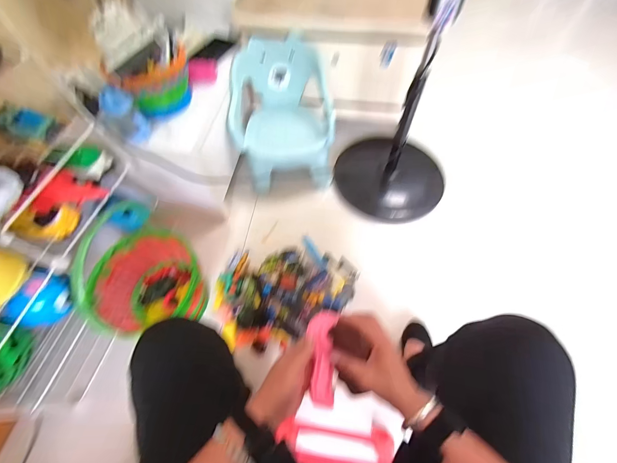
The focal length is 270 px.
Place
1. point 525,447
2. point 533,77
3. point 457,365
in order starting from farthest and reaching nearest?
point 533,77, point 457,365, point 525,447

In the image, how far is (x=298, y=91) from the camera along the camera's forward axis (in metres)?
1.029

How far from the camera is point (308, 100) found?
1057 mm

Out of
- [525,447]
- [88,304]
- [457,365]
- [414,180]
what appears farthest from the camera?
[414,180]

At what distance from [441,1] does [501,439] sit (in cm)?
79.1

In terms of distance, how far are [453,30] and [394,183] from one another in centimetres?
127.0

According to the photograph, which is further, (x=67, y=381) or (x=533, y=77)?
(x=533, y=77)

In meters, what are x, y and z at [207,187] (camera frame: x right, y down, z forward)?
(-0.334, -0.145, 0.899)

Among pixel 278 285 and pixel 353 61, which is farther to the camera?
pixel 353 61

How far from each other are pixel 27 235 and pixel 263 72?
0.833 metres

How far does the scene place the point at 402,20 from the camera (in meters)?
0.867

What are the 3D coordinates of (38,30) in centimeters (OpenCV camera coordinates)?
(-68.1, -50.8, 69.0)

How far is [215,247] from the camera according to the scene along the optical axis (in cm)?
98.9

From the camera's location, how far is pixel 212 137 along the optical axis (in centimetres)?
84.4

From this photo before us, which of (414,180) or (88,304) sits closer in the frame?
(88,304)

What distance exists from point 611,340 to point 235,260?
131.6cm

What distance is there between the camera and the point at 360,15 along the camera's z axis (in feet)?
2.930

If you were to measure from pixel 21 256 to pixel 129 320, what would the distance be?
347mm

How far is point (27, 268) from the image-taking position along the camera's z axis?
617 mm

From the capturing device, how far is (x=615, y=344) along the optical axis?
930 mm

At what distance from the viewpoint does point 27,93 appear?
659mm

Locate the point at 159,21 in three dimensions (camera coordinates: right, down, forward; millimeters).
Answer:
(-397, -560, 729)

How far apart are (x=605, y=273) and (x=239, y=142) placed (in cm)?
134.3
